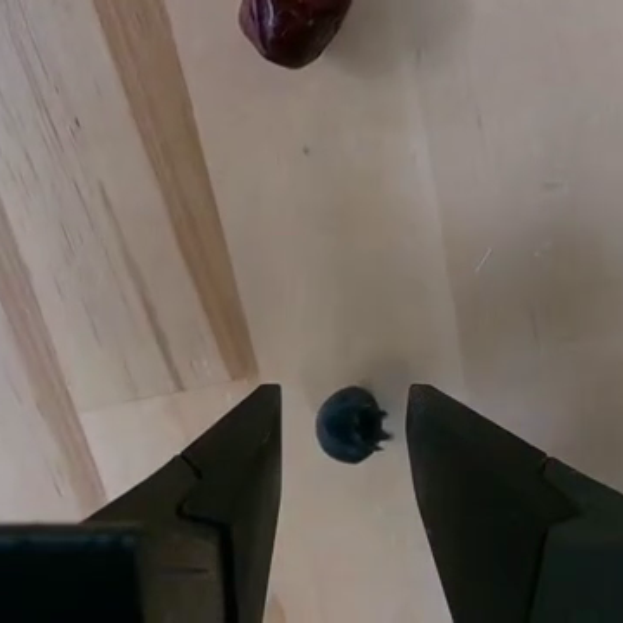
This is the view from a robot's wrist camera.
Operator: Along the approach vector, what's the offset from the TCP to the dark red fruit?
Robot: 0.6 cm.
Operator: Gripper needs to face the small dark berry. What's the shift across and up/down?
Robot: 0.0 cm left; 0.6 cm down.
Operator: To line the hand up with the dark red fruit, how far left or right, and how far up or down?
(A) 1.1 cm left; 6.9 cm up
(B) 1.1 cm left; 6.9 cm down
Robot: (A)
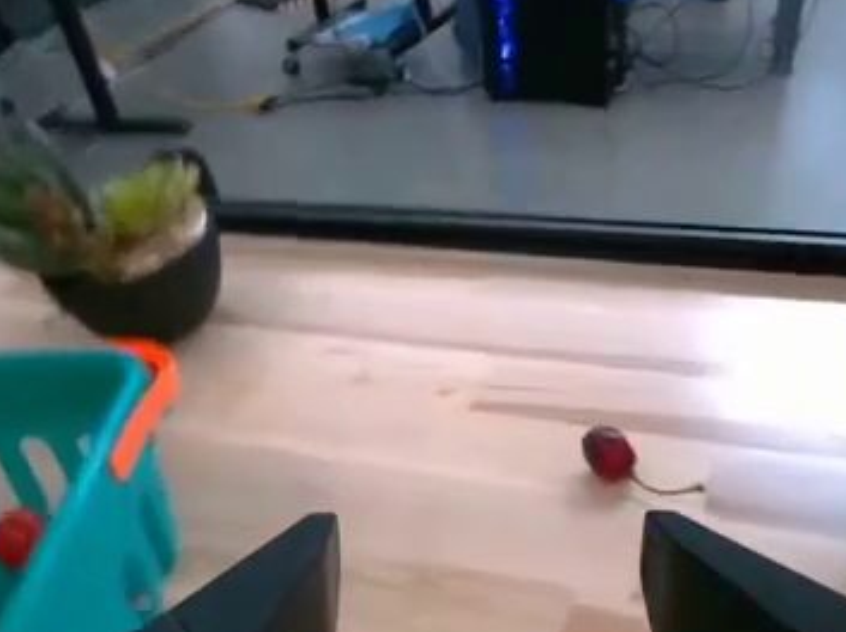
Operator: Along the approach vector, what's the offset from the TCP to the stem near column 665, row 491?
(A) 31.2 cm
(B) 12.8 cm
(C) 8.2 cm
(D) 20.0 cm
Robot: (D)
